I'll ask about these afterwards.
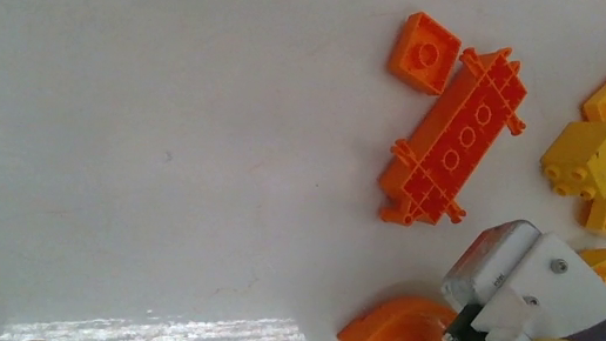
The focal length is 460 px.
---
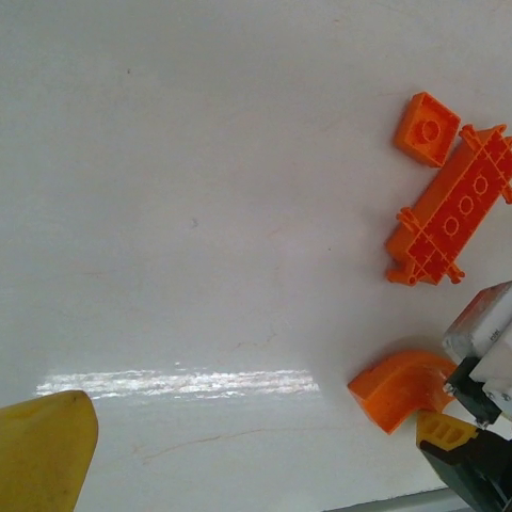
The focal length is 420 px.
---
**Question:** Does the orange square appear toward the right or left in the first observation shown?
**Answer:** right

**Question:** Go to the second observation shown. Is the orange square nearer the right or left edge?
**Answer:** right

